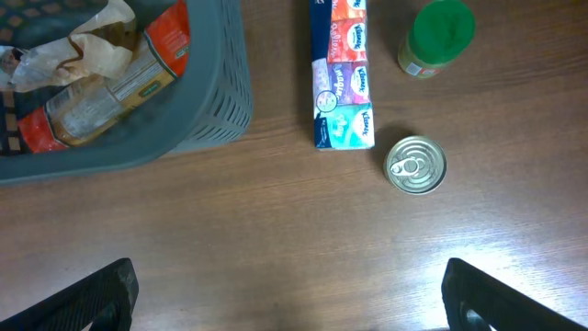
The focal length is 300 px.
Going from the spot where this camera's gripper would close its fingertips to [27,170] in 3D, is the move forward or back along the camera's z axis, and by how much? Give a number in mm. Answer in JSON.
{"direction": "forward", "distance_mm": 76}

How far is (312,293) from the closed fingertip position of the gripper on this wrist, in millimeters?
369

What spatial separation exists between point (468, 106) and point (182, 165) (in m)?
0.421

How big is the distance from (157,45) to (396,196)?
15.09 inches

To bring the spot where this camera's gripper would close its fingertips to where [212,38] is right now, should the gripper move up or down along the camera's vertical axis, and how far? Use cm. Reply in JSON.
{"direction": "up", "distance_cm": 10.3}

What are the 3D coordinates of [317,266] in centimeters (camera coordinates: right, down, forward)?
(3.8, 14.6, 43.0)

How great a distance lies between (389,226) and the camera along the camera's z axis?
1.371 ft

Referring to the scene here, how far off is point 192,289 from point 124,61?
338 mm

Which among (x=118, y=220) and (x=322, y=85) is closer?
(x=322, y=85)

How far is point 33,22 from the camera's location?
0.437m

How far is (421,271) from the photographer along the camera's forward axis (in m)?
0.412

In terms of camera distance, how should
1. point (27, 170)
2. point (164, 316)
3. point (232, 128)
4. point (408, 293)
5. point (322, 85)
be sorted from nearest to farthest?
point (27, 170) < point (232, 128) < point (322, 85) < point (408, 293) < point (164, 316)

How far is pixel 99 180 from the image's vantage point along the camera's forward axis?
474 mm

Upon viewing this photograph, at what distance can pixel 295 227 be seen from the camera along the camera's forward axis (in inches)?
17.10

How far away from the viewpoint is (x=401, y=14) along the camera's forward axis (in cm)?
42.0

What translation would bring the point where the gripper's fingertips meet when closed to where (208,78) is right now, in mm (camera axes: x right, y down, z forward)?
(-45, -81, 66)

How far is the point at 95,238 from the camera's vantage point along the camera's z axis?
18.62 inches

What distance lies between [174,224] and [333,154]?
26.4 cm

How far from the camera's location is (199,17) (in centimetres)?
16.1

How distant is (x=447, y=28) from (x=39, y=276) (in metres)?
0.694

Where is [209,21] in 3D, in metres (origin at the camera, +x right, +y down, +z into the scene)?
(-0.044, -0.077, 0.160)

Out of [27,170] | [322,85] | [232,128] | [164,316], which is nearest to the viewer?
[27,170]

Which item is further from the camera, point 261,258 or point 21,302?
point 21,302

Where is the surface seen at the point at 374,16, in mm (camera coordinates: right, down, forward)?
(119, -213, 425)

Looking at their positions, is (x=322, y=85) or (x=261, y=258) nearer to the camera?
(x=322, y=85)

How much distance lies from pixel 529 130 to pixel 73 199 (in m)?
0.687

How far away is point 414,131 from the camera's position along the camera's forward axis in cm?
41.5
